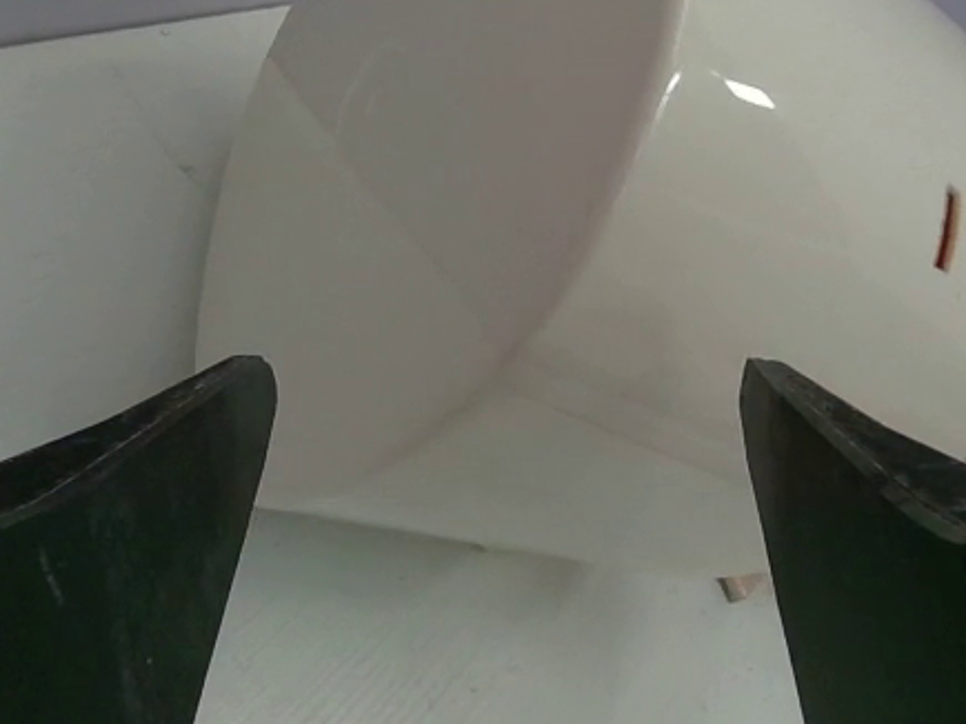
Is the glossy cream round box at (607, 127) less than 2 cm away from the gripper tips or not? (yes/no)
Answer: No
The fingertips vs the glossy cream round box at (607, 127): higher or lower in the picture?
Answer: Lower
